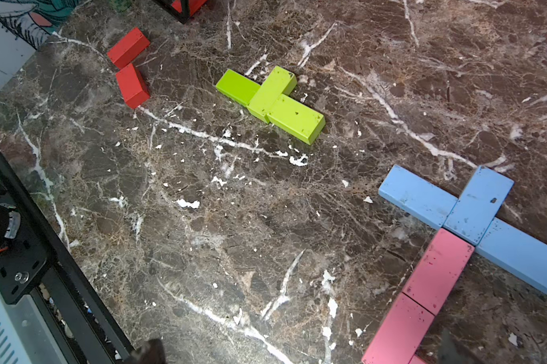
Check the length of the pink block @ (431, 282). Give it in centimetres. Lengthwise, the pink block @ (431, 282) comes in at around 5.9 cm.
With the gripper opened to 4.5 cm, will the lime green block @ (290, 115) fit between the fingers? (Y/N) Y.
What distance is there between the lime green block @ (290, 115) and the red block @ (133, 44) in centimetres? Measured in 3D, the distance from the lime green block @ (290, 115) to the red block @ (133, 44) is 29.2 cm.
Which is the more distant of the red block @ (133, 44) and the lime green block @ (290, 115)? Comparing how far the red block @ (133, 44) and the lime green block @ (290, 115) are from the camera, the farther is the red block.
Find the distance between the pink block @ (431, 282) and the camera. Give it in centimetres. The range from the camera to the pink block @ (431, 282) is 21.6 cm.
